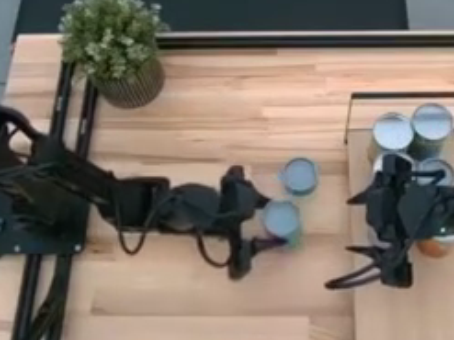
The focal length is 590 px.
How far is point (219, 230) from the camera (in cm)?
90.9
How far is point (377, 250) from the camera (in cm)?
79.5
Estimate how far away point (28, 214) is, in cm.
88.6
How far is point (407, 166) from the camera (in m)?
0.836
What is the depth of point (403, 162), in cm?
83.0
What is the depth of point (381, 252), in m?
0.801
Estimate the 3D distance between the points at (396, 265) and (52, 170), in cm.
44.9
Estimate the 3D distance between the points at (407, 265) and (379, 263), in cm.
3.9
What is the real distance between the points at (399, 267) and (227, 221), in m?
0.272
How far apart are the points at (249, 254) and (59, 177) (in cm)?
30.2
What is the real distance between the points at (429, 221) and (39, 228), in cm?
60.9
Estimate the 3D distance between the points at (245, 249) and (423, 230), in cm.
32.0
